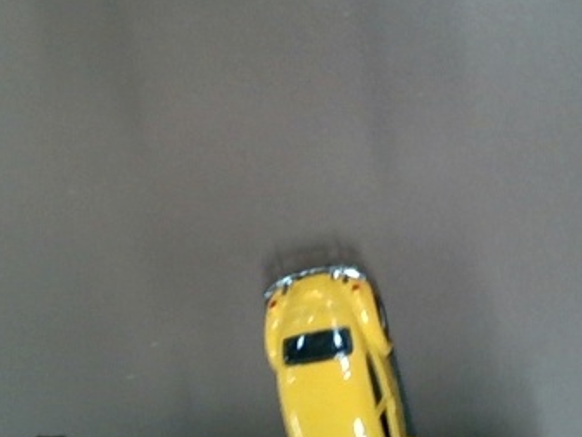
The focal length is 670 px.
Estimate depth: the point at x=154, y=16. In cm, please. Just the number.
26.5
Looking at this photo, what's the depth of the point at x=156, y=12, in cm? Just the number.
26.5
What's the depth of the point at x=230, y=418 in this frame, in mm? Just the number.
291
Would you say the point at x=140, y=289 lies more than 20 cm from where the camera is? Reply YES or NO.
YES
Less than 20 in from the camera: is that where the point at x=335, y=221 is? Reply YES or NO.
YES
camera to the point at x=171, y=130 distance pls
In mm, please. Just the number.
272
